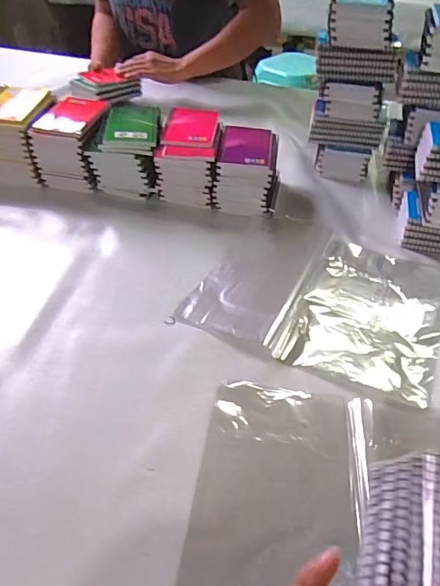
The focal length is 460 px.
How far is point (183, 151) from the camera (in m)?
0.745
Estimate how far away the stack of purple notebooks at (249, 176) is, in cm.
78.1
